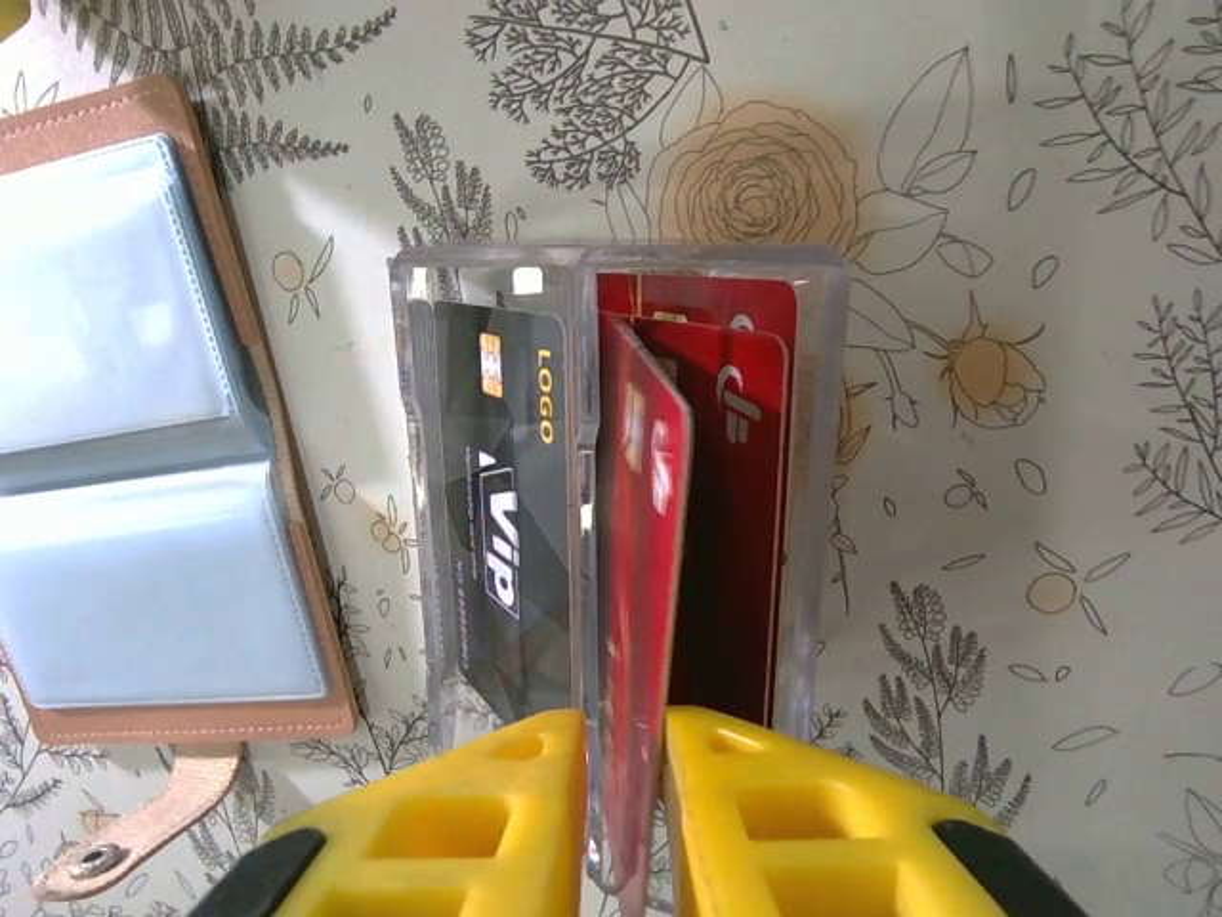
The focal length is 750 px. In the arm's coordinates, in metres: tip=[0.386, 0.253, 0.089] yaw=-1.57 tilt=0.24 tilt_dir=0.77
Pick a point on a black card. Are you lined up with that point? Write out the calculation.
Black card: at (499, 354)
Going straight down, the gripper lands at: (636, 699)
Gap right in the image ≈ -0.028 m
Gap up in the image ≈ 0.043 m
Image right, in the arm's axes = (cos(yaw), sin(yaw)) = (cos(-1.57), sin(-1.57)) = (0.001, -1.000)
Image up, in the arm's axes = (-sin(yaw), cos(yaw)) = (1.000, 0.001)
Move = gap right × image right + gap up × image up = -0.028 × (0.001, -1.000) + 0.043 × (1.000, 0.001) = (0.043, 0.028) m
Goal = tip + move = (0.386, 0.253) + (0.043, 0.028) = (0.429, 0.281) m
Length of the move = √(0.043² + 0.028²) = 0.051 m
Lined up (within 0.02 m)? 0.051 ≥ 0.02, so no
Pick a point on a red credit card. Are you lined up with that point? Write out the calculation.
Red credit card: at (646, 419)
Going straight down, the gripper lands at: (636, 699)
Gap right in the image ≈ 0.002 m
Gap up in the image ≈ 0.040 m
Image right, in the arm's axes = (cos(yaw), sin(yaw)) = (cos(-1.57), sin(-1.57)) = (0.001, -1.000)
Image up, in the arm's axes = (-sin(yaw), cos(yaw)) = (1.000, 0.001)
Move = gap right × image right + gap up × image up = 0.002 × (0.001, -1.000) + 0.040 × (1.000, 0.001) = (0.040, -0.002) m
Goal = tip + move = (0.386, 0.253) + (0.040, -0.002) = (0.426, 0.251) m
Length of the move = √(0.040² + (-0.002)²) = 0.040 m
Lined up (within 0.02 m)? 0.040 ≥ 0.02, so no
